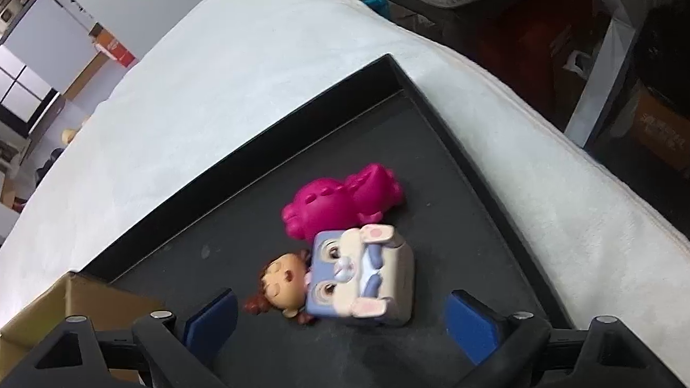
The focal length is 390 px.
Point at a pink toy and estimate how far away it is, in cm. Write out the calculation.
Position in the image: (324, 203)
Edge pixels: (283, 220), (400, 184)
Apparent span = √((400 - 283)² + (220 - 184)²) = 122 px
Actual span ≈ 6.5 cm
Depth = focal length × actual span / apparent span = 390 × 6.5 / 122 = 20.8 cm
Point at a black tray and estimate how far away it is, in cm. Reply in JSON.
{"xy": [188, 251], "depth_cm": 27.5}
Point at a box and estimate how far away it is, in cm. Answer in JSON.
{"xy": [74, 295], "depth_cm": 17.2}
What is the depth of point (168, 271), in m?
0.277
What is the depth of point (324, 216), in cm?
19.5
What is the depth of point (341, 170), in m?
0.243
